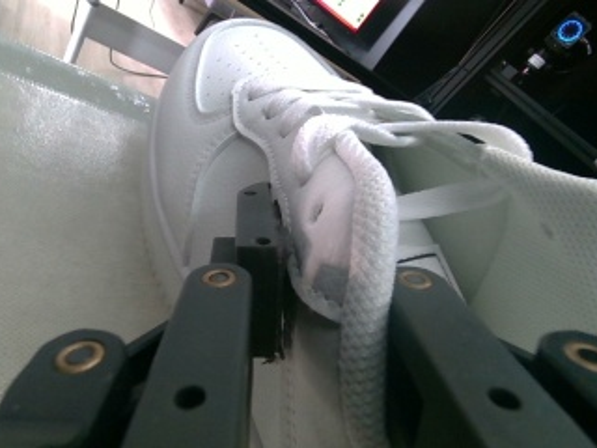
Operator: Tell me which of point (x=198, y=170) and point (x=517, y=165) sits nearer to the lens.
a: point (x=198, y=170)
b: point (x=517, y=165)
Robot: b: point (x=517, y=165)
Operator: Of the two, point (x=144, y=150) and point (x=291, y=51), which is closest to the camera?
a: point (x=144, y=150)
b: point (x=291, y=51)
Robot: b: point (x=291, y=51)
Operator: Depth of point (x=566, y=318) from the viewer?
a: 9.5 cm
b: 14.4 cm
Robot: a: 9.5 cm
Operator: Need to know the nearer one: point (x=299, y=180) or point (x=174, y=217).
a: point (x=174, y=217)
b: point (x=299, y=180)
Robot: b: point (x=299, y=180)
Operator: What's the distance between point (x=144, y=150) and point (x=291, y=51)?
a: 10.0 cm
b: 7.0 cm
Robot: a: 10.0 cm
